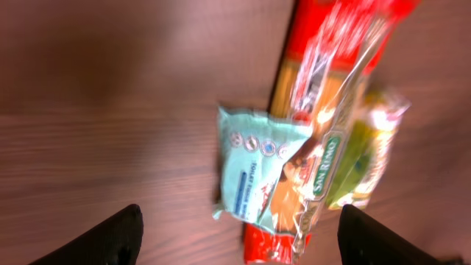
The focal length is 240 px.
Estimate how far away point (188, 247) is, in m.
0.289
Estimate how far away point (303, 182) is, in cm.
23.6
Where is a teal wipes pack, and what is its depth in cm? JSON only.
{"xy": [260, 140], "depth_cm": 21.2}
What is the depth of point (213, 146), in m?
0.242
